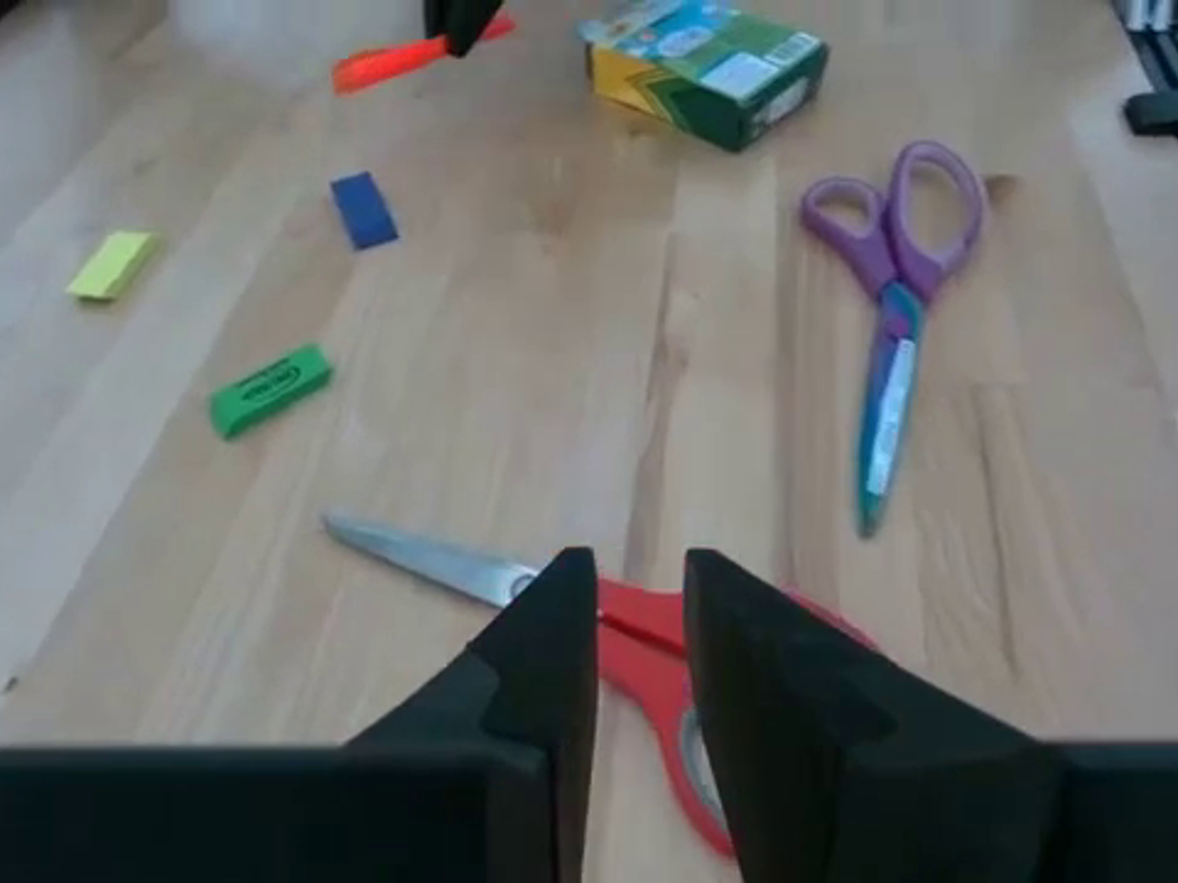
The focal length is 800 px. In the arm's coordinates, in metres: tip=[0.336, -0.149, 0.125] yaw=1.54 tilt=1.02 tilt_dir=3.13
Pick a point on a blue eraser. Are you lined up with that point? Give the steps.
Blue eraser: at (359, 199)
Going straight down, the gripper lands at: (626, 823)
Offset right in the picture ~ -0.117 m
Offset up in the picture ~ 0.279 m
Picture right, in the arm's axes = (cos(yaw), sin(yaw)) = (cos(1.54), sin(1.54)) = (0.031, 1.000)
Picture up, in the arm's axes = (-sin(yaw), cos(yaw)) = (-1.000, 0.031)
Move = offset right * picture right + offset up * picture up = -0.117 * (0.031, 1.000) + 0.279 * (-1.000, 0.031) = (-0.283, -0.108) m
Target = tip + move = (0.336, -0.149) + (-0.283, -0.108) = (0.053, -0.257) m
Length of the move = sqrt((-0.283)**2 + (-0.108)**2) = 0.303 m
Lined up (within 0.02 m)? 0.303 >= 0.02, so no
